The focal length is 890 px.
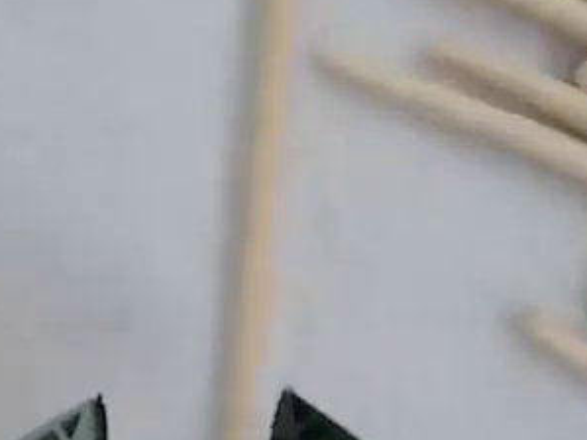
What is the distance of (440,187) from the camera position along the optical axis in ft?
0.553

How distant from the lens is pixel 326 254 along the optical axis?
17.0 cm

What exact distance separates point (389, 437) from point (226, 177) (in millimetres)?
59

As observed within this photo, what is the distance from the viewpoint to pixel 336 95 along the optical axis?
0.165 meters

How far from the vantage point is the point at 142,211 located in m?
0.169

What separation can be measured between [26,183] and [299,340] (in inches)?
2.39

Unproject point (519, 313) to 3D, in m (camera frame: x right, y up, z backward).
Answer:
(0.041, -0.017, -0.173)

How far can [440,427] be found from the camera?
17.6 cm

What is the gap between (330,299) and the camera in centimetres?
17.1

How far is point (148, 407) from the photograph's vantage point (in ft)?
0.573

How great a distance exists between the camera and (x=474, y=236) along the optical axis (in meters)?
0.170

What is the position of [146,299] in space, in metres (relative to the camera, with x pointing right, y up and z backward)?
(-0.028, -0.015, -0.172)

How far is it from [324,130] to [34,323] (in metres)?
0.067

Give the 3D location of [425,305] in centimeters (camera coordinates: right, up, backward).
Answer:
(2.4, -1.6, -17.2)

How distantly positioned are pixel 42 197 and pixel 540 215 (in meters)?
0.092

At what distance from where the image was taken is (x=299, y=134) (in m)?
0.166

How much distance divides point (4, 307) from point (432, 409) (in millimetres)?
85
